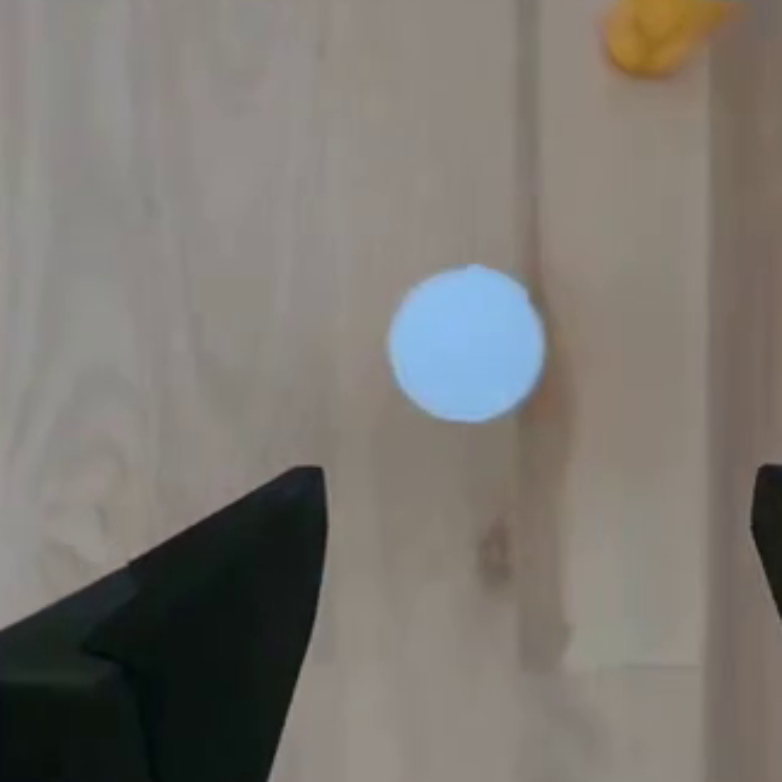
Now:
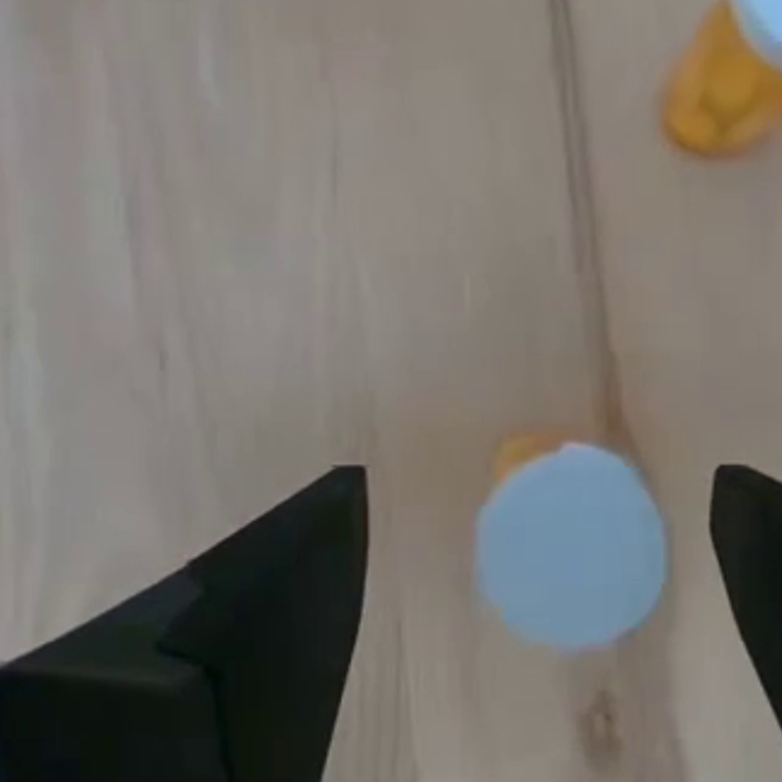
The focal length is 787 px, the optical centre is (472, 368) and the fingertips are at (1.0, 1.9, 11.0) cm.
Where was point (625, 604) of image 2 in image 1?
[507, 388]
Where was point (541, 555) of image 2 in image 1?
[444, 346]
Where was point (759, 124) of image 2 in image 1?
[681, 50]
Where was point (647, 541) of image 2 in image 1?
[529, 342]
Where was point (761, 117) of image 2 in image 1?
[683, 43]
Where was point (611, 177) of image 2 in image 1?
[553, 87]
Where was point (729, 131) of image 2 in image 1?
[655, 54]
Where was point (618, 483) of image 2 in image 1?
[511, 297]
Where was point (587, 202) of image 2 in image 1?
[529, 106]
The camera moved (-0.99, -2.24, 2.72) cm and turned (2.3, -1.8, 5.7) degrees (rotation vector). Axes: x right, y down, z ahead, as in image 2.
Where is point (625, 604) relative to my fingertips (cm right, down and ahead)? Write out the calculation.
Same point in image 1: (507, 388)
Lens distortion: small
Without the rotation = (507, 388) rotated by (-2.3, 1.8, -5.7) degrees = (535, 415)
Disparity in y = 415 - 604 = -189 px
Pixels from centre = 415 - 368 = 47 px
Depth = (focal length × move down - pixels from centre × move ahead) / disparity = (787 × (-2.24) - 47 × 2.72) / (-189) = (-1762.88 - 127.84) / (-189) = -1890.72 / (-189) = 10.0 cm
Right of the camera = (x - centre x) × depth / focal length = (625 - 472) × 10.0 / 787 = 1.9 cm
Down from the camera = (y - centre y) × depth / focal length = (604 - 368) × 10.0 / 787 = 3.0 cm
Offset = (right, down, depth) - fingertips = (1.9, 3.0, 10.0) - (1.0, 1.9, 11.0) = (0.9, 1.1, -1.0) cm
Between the fingers? yes
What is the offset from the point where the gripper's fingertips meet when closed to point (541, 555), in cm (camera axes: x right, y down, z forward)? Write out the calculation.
Same point in image 1: (444, 346)
Lens distortion: small
Without the rotation = (444, 346) rotated by (-2.3, 1.8, -5.7) degrees = (468, 379)
Disparity in y = 379 - 555 = -176 px
Pixels from centre = 379 - 368 = 11 px
Depth = (focal length × move down - pixels from centre × move ahead) / disparity = (787 × (-2.24) - 11 × 2.72) / (-176) = (-1762.88 - 29.92) / (-176) = -1792.8 / (-176) = 10.2 cm
Right of the camera = (x - centre x) × depth / focal length = (541 - 472) × 10.2 / 787 = 0.9 cm
Down from the camera = (y - centre y) × depth / focal length = (555 - 368) × 10.2 / 787 = 2.4 cm
Offset = (right, down, depth) - fingertips = (0.9, 2.4, 10.2) - (1.0, 1.9, 11.0) = (-0.1, 0.5, -0.8) cm
Between the fingers? yes
